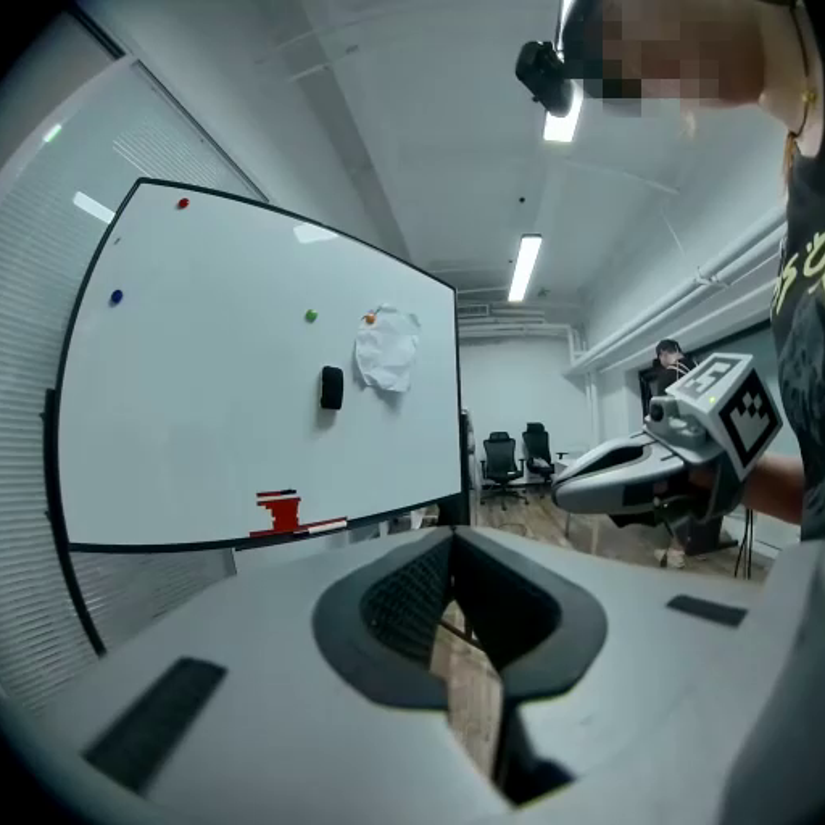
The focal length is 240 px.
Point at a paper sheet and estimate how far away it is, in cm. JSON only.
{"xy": [385, 345], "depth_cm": 71.4}
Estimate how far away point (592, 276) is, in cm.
308.0
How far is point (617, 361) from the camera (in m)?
2.898
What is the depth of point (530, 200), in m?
2.082
